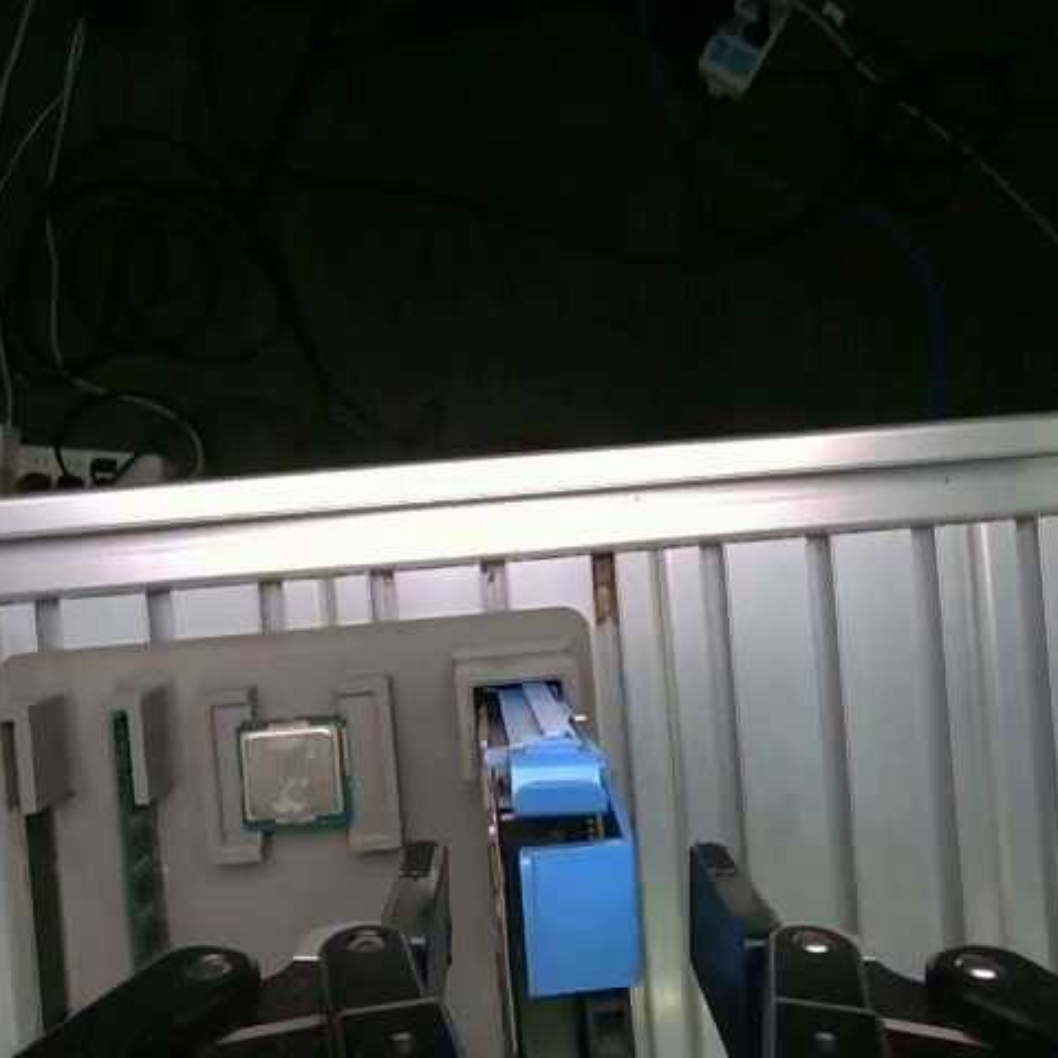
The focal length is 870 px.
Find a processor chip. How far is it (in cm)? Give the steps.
Position in the image: (294, 759)
Edges: (291, 722), (297, 825)
Span in the image = sqrt((297 - 291)^2 + (825 - 722)^2) = 103 px
Physical span: about 3.5 cm
Depth = focal length * physical span / span in the image = 870 * 3.5 / 103 = 29.6 cm
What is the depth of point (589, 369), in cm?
114.7
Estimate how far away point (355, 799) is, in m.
0.29
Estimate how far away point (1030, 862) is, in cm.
32.2
